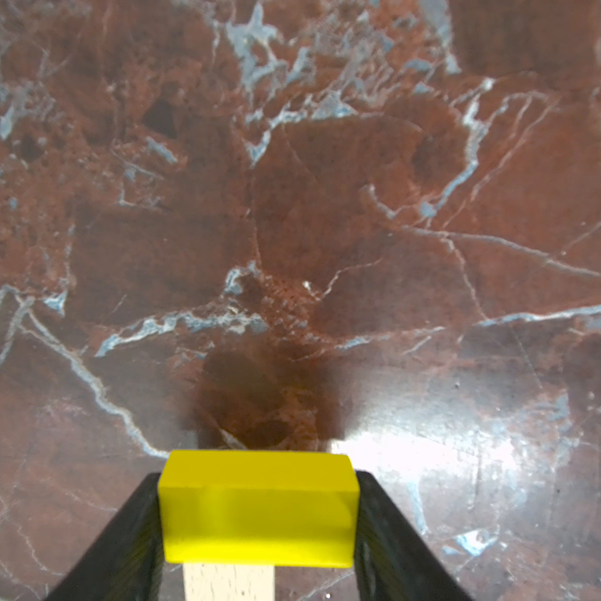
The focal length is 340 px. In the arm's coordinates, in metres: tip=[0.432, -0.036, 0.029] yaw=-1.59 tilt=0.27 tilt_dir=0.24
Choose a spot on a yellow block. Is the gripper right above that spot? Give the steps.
Yellow block: at (266, 508)
Where the gripper would land: (259, 489)
Offset right in the image ~ 0.003 m
Offset up in the image ~ 0.004 m
Image right, in the arm's axes = (cos(yaw), sin(yaw)) = (cos(-1.59), sin(-1.59)) = (-0.019, -1.000)
Image up, in the arm's axes = (-sin(yaw), cos(yaw)) = (1.000, -0.019)
Move = offset right * image right + offset up * image up = 0.003 * (-0.019, -1.000) + 0.004 * (1.000, -0.019) = (0.004, -0.003) m
Goal = tip + move = (0.432, -0.036) + (0.004, -0.003) = (0.436, -0.039) m
Length of the move = sqrt(0.004**2 + (-0.003)**2) = 0.005 m
Lined up (within 0.02 m)? 0.005 < 0.02, so yes
